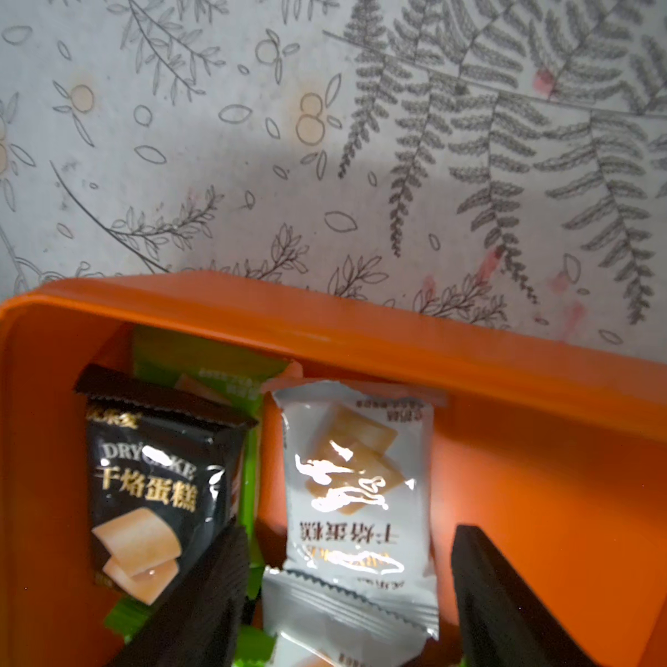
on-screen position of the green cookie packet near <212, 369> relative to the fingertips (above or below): above
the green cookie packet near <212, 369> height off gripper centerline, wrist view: up 1 in
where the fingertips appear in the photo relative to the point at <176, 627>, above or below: above
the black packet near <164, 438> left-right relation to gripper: left
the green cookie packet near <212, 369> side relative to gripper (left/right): left
